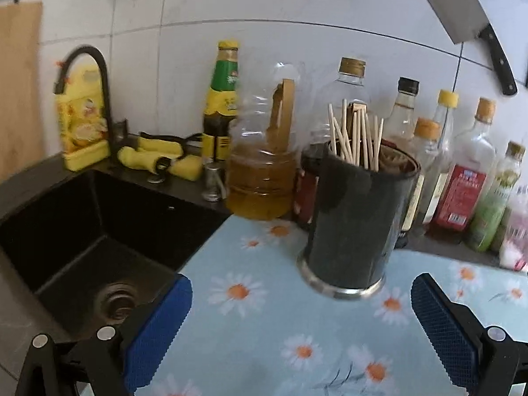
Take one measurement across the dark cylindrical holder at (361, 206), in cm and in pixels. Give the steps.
True size ≈ 9.5 cm
Opposite edges: (314, 208), (398, 233)
Apparent size = √((398 − 314)² + (233 − 208)²) = 88 px
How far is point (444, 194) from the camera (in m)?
0.407
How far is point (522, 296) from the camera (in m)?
0.318
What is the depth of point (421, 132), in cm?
33.1
